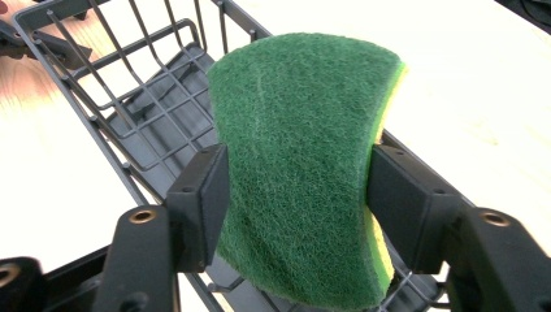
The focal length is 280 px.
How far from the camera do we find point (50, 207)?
195 mm

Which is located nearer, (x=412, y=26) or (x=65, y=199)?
(x=65, y=199)

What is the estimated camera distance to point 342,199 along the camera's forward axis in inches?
3.41

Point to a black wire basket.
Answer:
[98,83]

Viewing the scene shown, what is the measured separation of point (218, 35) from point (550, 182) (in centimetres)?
31.2

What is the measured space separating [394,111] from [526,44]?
7.23 inches

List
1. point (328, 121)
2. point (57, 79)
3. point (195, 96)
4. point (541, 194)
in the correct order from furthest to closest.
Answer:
point (541, 194)
point (195, 96)
point (57, 79)
point (328, 121)

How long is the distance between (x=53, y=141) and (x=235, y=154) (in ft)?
0.628

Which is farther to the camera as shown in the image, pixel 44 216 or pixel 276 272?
pixel 44 216

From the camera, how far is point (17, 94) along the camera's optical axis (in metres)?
0.233

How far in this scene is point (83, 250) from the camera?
0.184m

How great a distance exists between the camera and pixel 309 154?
0.094m

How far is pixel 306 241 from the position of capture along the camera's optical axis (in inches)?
3.76

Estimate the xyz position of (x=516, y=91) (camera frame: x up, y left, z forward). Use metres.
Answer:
(0.061, -0.229, 0.266)

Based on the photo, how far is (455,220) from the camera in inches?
2.45

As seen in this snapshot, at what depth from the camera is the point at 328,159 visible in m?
0.092

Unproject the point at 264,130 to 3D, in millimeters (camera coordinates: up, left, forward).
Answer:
(9, 4, 101)

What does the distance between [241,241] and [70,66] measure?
8.76 inches
